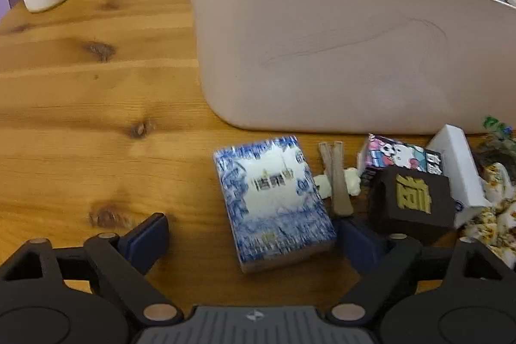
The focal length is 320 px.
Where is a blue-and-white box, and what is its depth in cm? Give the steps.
Pixel: (273, 201)
Edges: (227, 213), (317, 191)
Apparent span = sqrt((317 - 227)^2 + (213 - 191)^2) = 93 px
Real span: about 4.7 cm
Depth = focal length * real span / apparent span = 320 * 4.7 / 93 = 16.2 cm
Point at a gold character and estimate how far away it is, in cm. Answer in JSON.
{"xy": [411, 201], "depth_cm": 14.8}
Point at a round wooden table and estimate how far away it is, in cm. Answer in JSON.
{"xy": [61, 120], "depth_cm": 20.7}
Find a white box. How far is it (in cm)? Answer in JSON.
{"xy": [458, 167], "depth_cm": 16.7}
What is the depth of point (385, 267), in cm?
7.9
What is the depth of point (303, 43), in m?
0.14
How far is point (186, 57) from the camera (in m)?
0.26
